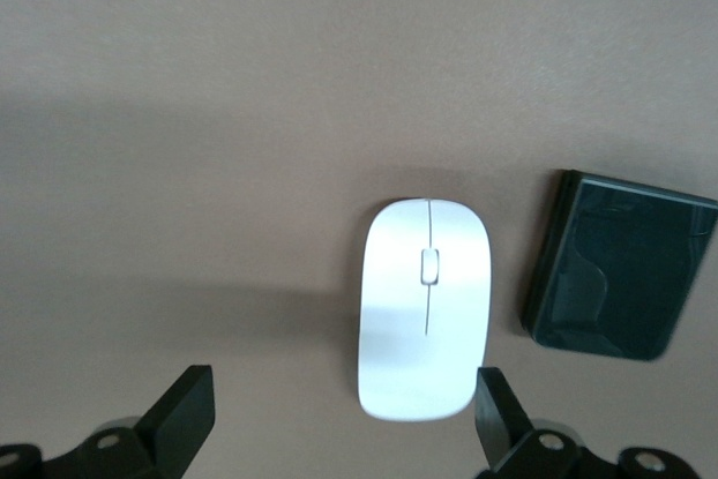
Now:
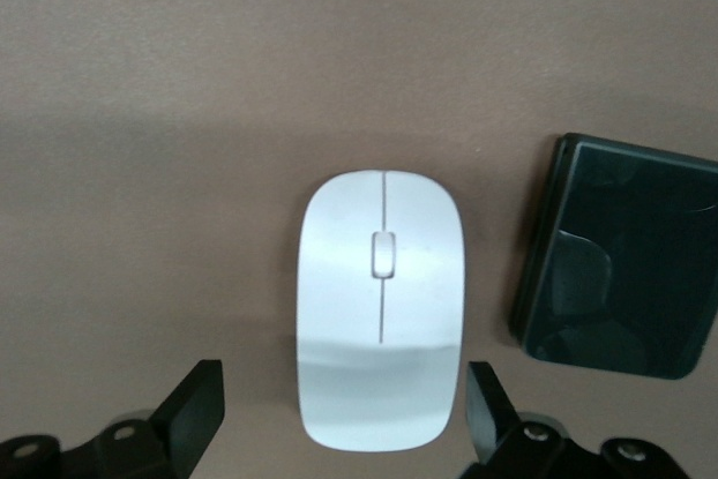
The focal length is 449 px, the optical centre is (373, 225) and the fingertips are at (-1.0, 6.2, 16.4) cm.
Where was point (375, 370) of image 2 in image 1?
[420, 355]
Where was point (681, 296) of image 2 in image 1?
[657, 298]
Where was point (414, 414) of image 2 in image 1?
[447, 390]
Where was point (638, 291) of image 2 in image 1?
[624, 296]
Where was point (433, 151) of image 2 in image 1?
[465, 182]
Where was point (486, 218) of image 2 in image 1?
[505, 234]
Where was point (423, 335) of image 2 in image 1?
[458, 330]
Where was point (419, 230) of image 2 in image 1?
[457, 248]
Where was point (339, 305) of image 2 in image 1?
[394, 305]
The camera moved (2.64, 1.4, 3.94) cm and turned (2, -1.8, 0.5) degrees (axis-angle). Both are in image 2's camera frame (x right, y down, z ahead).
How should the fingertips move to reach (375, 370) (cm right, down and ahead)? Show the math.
Match in image 1: (420, 355)
Lens distortion: small
Without the rotation = (420, 355) rotated by (-2, 1.8, -0.5) degrees = (436, 372)
Disparity in x = 436 - 375 = 61 px
Pixels from centre = 436 - 373 = 63 px
Depth = (focal length * move right - pixels from centre * move ahead) / disparity = (449 * 2.64 - 63 * 3.94) / 61 = (1185.36 - 248.22) / 61 = 937.14 / 61 = 15.4 cm
Right of the camera = (x - centre x) * depth / focal length = (375 - 373) * 15.4 / 449 = 0.1 cm
Down from the camera = (y - centre y) * depth / focal length = (370 - 225) * 15.4 / 449 = 5.0 cm
Offset = (right, down, depth) - fingertips = (0.1, 5.0, 15.4) - (-1.0, 6.2, 16.4) = (1.1, -1.2, -1.0) cm
Would the fingertips close on that exact spot? maybe
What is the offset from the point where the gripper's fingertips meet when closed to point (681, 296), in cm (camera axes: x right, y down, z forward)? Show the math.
Match in image 1: (657, 298)
Lens distortion: small, but the point shifts too little to triangulate reliably
Depth ~ 16.3 cm
Right of the camera = (x - centre x) * depth / focal length = (681 - 373) * 16.3 / 449 = 11.2 cm
Down from the camera = (y - centre y) * depth / focal length = (296 - 225) * 16.3 / 449 = 2.6 cm
Offset = (right, down, depth) - fingertips = (11.2, 2.6, 16.3) - (-1.0, 6.2, 16.4) = (12.2, -3.6, -0.1) cm
Would the fingertips close on that exact spot? no
